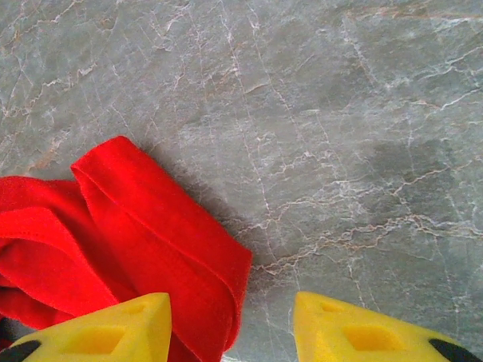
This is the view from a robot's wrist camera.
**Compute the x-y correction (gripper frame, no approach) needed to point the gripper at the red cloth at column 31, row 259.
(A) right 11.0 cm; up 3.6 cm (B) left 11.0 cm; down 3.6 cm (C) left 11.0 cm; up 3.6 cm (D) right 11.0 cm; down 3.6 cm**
(B) left 11.0 cm; down 3.6 cm

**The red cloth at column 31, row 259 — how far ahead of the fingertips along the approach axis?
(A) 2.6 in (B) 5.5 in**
(A) 2.6 in

